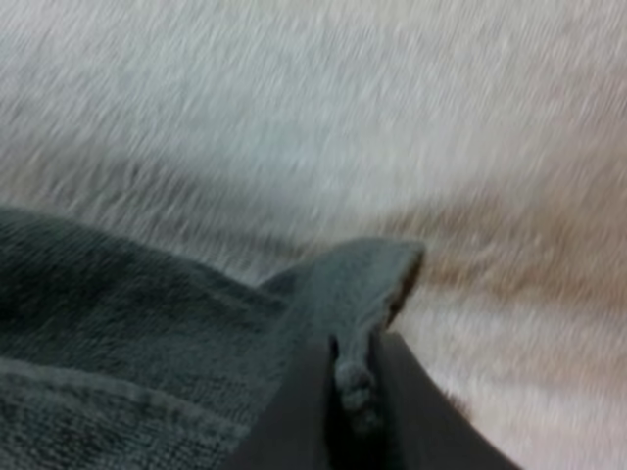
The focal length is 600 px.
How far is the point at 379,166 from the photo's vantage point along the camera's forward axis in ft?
1.056

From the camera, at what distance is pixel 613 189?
0.291 metres

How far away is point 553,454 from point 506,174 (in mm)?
141

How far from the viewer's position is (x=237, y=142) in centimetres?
34.5

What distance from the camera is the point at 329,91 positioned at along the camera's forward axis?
0.331m

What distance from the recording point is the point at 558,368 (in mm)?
296

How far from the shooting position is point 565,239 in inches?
11.66

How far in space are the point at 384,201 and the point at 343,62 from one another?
3.18 inches

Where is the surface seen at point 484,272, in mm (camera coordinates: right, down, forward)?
(84, 14, 306)

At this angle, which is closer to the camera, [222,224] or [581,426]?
[581,426]

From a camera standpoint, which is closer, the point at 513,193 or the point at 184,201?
the point at 513,193

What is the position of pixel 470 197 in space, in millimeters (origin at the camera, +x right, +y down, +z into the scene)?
(78, -25, 309)

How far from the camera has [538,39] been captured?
303 mm

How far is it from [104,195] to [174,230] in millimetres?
53

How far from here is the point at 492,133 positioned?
0.307 m

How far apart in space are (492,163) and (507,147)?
11 mm

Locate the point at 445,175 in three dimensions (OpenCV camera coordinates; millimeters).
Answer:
(65, -36, 313)

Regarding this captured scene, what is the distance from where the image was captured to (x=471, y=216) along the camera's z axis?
308mm

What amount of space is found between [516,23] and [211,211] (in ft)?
0.633

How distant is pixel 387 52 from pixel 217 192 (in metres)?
0.123

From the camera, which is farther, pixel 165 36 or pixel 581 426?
pixel 165 36
